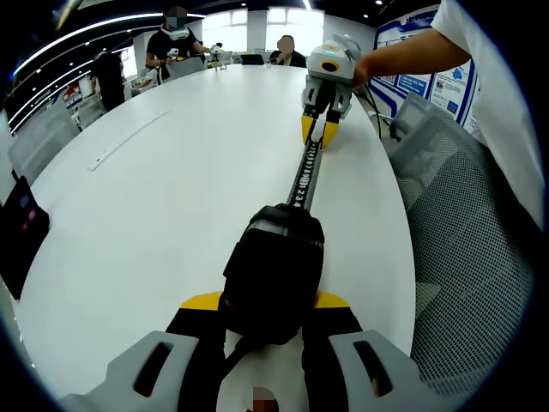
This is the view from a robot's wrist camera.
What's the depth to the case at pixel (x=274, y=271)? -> 71 millimetres.
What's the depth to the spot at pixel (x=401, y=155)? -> 280 millimetres.
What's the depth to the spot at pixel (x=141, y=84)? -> 1902 millimetres.
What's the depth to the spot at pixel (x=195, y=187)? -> 220 millimetres.
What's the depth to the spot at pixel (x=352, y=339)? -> 54 millimetres.
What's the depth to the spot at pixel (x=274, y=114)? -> 388 millimetres.
